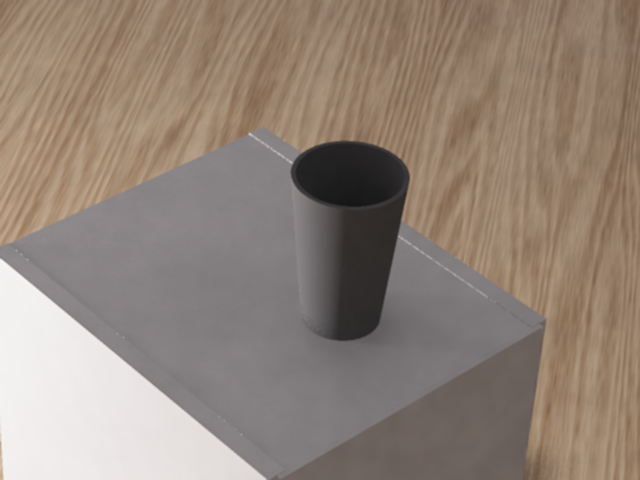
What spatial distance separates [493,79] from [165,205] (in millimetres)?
1271

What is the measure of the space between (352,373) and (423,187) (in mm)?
1164

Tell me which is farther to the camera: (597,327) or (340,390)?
(597,327)

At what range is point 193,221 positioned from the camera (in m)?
1.395

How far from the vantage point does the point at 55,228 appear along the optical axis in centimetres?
138.1

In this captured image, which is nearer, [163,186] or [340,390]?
[340,390]

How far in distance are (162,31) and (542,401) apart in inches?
32.23

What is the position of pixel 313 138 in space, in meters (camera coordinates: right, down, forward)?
(-0.008, -0.122, 2.499)

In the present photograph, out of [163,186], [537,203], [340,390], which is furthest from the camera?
[537,203]

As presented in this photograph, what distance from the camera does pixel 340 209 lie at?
48.34 inches

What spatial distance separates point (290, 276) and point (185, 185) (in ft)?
0.399

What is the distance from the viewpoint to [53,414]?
1380 mm

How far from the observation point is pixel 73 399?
1348 millimetres

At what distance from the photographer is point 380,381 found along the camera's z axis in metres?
1.273

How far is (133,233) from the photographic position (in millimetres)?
1381

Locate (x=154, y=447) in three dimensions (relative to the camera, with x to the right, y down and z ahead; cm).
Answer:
(-10.3, 12.9, 128.8)

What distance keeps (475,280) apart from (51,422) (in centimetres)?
29.8

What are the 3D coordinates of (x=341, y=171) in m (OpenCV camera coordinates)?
(0.013, -0.043, 1.293)

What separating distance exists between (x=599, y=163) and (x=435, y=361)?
1235 mm

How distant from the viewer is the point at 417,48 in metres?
2.674

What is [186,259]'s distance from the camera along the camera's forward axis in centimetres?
136.1

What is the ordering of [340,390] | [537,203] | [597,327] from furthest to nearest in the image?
[537,203], [597,327], [340,390]

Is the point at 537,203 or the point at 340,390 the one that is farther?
the point at 537,203
